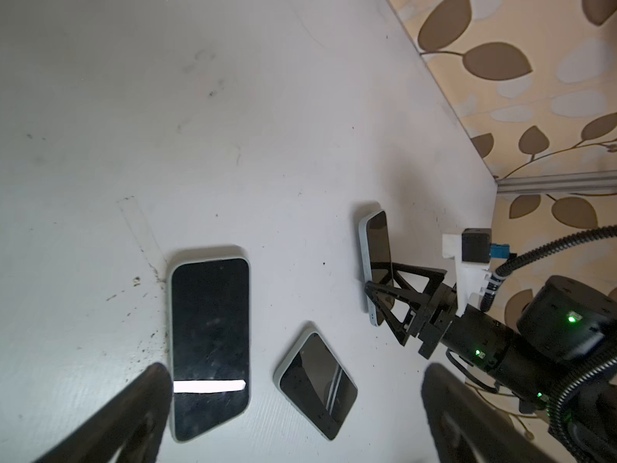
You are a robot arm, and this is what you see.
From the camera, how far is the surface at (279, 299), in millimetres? 289 mm
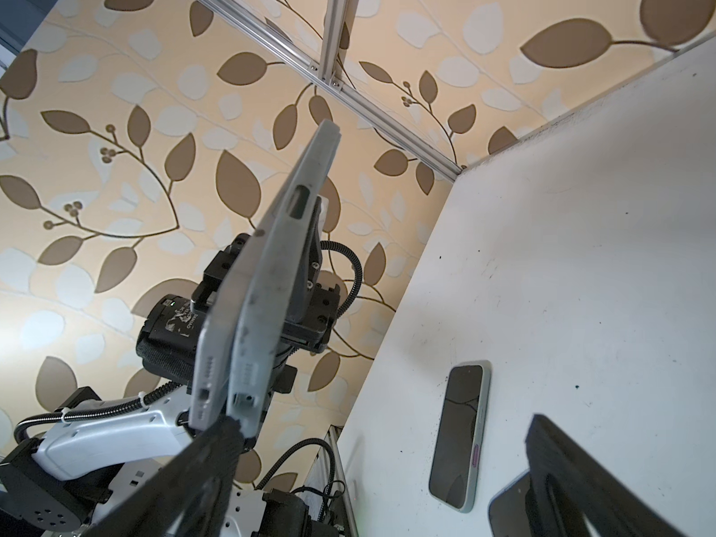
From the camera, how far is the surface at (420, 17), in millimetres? 492 mm
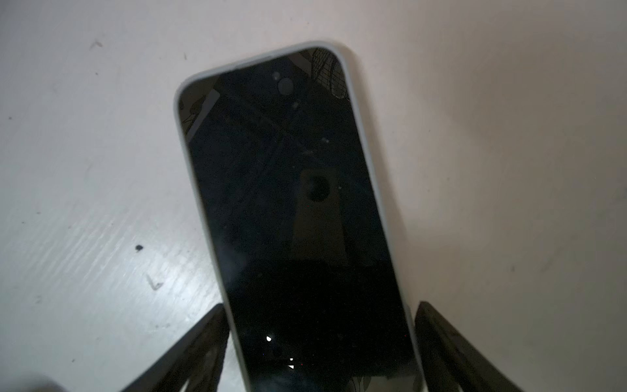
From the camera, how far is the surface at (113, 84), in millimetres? 100 mm
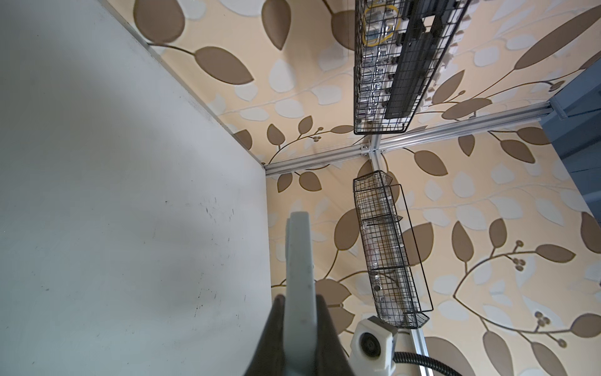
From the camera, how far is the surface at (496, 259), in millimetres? 599 mm
